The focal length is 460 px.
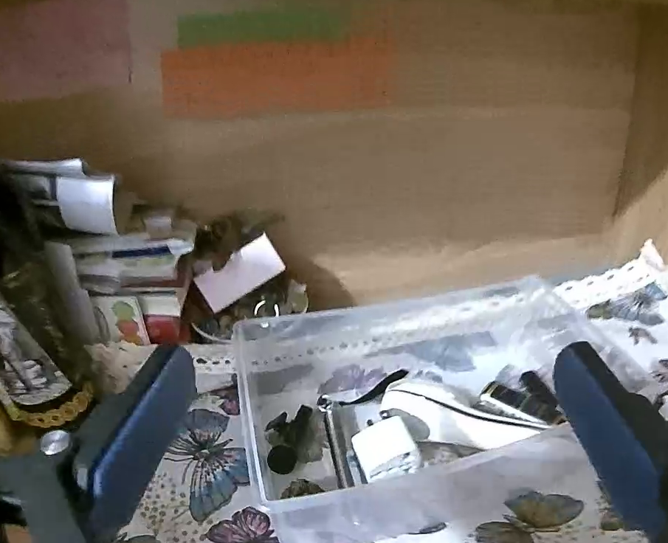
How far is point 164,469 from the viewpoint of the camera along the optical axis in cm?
28.4

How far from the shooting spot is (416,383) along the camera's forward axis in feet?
1.031

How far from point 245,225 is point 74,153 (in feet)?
0.587

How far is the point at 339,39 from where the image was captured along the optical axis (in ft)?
1.188

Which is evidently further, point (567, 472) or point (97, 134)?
point (97, 134)

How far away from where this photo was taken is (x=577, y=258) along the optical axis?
537mm

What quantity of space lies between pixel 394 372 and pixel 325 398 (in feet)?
0.218

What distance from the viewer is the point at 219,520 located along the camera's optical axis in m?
0.254

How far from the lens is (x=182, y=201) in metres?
0.405

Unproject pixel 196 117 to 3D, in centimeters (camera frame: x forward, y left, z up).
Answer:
(37.2, 12.3, 13.2)

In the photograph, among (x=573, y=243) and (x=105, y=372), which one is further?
(x=573, y=243)

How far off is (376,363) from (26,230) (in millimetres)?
294

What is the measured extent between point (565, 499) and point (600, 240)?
1.309 ft

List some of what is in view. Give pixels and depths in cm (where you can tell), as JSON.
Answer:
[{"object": "clear plastic bin", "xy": [376, 504]}, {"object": "white charger block", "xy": [387, 448], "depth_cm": 27.1}, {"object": "slim metal cylinder", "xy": [336, 441], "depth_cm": 31.7}]

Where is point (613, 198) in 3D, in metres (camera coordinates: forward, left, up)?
(0.505, -0.363, 0.087)

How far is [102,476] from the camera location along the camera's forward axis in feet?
0.226

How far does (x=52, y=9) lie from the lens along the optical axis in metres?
0.291

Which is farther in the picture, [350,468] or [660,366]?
[660,366]
